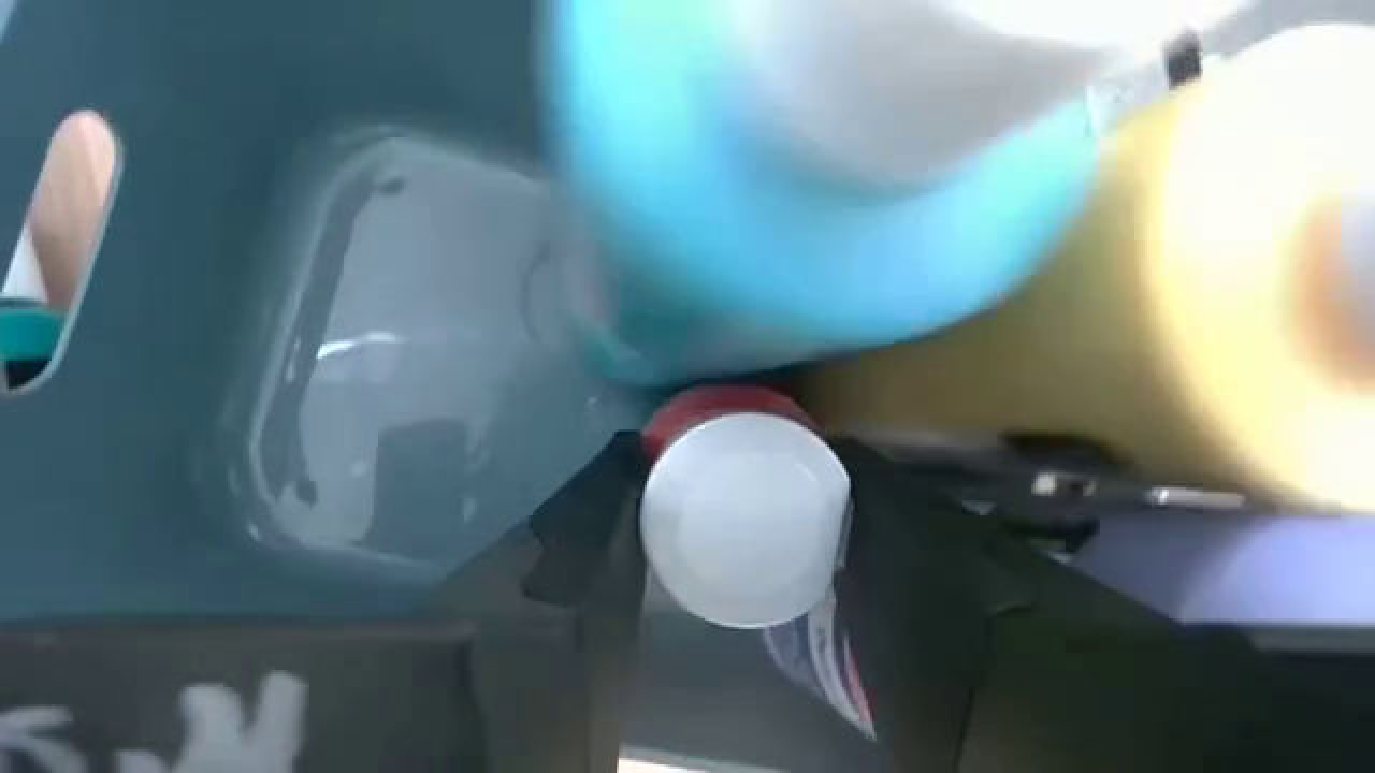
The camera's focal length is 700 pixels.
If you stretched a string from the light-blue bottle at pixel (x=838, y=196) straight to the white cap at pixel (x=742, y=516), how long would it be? 1.7in
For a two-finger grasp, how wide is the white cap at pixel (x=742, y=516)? 1.0in
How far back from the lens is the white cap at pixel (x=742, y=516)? 3.4in
